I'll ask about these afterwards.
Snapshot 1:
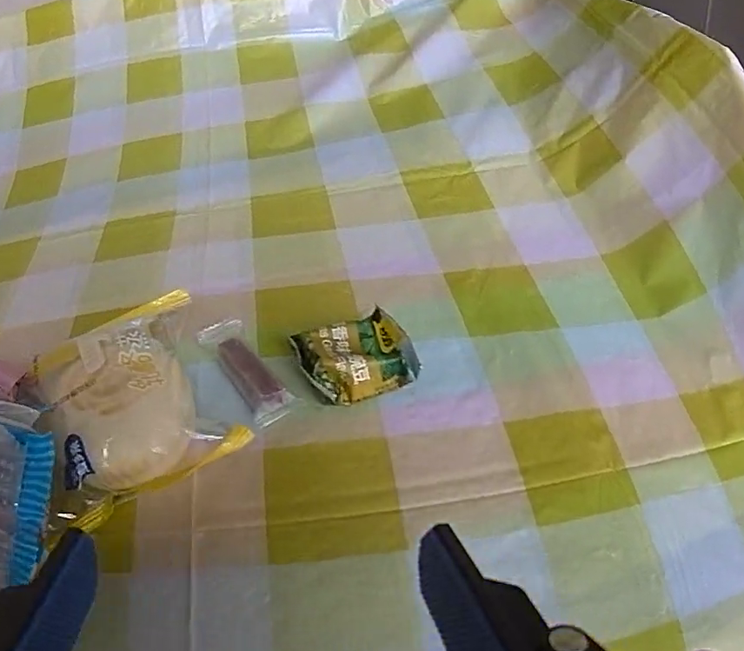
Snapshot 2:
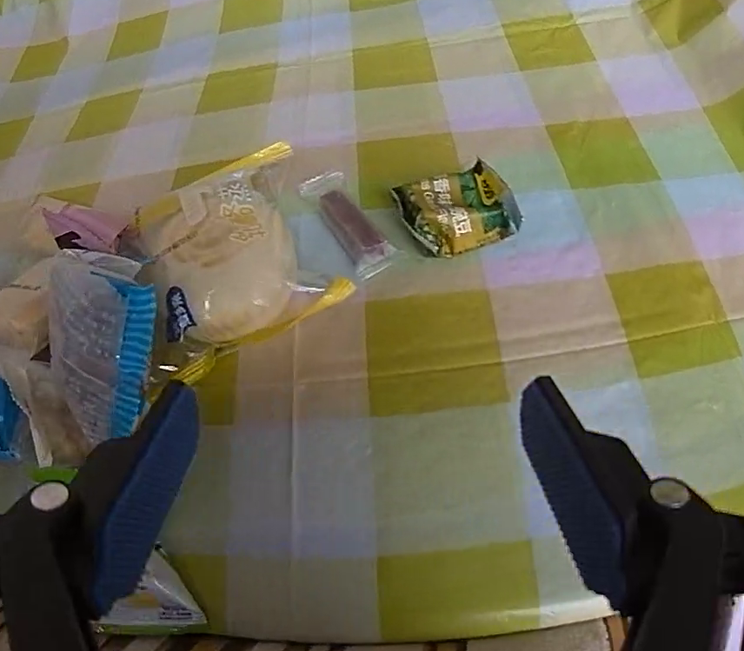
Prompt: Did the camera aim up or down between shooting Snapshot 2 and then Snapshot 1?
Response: up

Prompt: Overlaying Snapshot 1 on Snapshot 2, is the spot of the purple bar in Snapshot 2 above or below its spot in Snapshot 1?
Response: above

